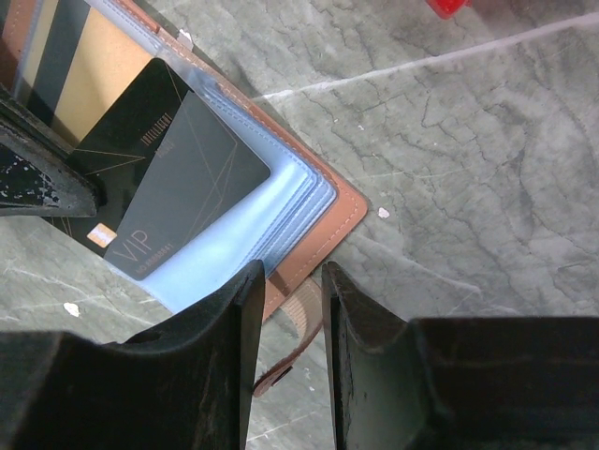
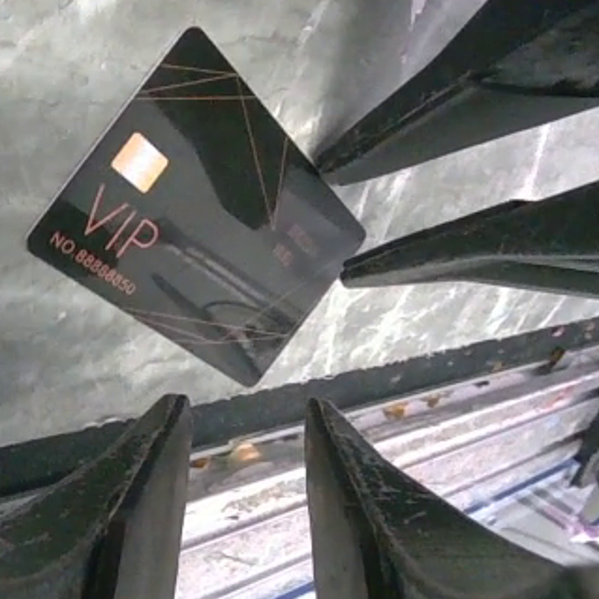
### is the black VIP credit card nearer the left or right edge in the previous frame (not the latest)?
left

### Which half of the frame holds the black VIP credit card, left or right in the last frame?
left

